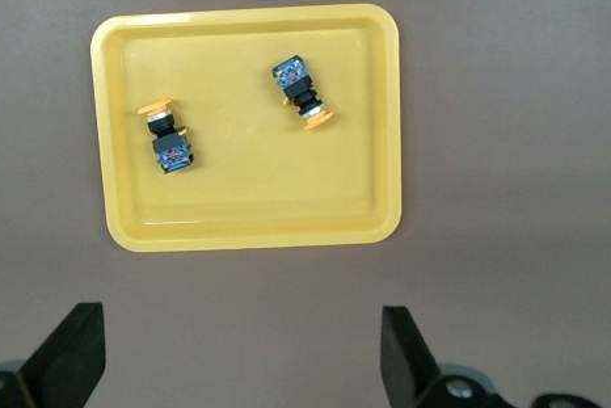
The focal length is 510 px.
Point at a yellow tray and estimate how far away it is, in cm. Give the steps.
Position in the image: (268, 181)
Edges: (100, 136), (399, 121)
Apparent span = √((399 - 100)² + (136 - 121)²) = 299 px
Real span ≈ 33.2 cm
Depth = focal length × real span / apparent span = 510 × 33.2 / 299 = 56.6 cm
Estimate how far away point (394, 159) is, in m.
0.570
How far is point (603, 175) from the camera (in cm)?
59.0
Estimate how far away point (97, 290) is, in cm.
61.7
